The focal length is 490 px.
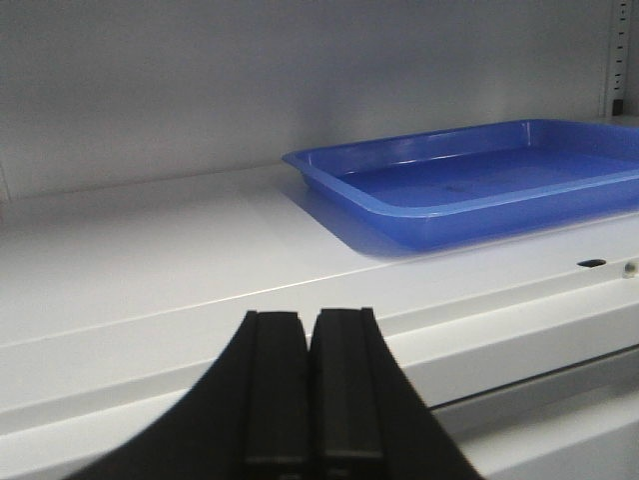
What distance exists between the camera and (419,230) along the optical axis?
0.973ft

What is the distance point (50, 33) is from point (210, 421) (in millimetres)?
565

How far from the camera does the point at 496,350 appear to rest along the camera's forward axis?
228 mm

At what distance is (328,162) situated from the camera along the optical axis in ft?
1.708

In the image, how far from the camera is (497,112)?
719mm

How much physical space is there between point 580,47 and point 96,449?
80.4cm

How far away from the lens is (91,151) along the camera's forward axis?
0.568 metres

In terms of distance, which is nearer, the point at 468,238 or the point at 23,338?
the point at 23,338

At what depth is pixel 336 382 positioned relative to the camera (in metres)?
0.087

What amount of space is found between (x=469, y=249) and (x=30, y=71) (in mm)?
486

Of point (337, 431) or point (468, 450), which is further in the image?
point (468, 450)

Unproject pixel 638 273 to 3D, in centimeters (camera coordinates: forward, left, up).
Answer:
(27.2, -18.1, -3.0)

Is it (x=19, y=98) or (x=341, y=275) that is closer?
(x=341, y=275)

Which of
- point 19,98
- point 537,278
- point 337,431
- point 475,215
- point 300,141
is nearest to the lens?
point 337,431

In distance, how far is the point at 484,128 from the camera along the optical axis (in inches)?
22.61

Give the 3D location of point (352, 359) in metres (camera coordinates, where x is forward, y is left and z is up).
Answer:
(0.094, -0.008, -0.027)

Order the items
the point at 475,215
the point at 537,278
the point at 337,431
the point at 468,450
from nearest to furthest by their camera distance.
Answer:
1. the point at 337,431
2. the point at 468,450
3. the point at 537,278
4. the point at 475,215

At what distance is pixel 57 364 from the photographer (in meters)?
0.228

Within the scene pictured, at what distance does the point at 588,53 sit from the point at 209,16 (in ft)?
1.834

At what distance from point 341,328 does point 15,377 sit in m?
0.187

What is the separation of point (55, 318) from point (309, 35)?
45.7cm

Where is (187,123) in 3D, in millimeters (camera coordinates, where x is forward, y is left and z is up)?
(592, 145, 113)

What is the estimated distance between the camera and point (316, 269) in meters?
0.302
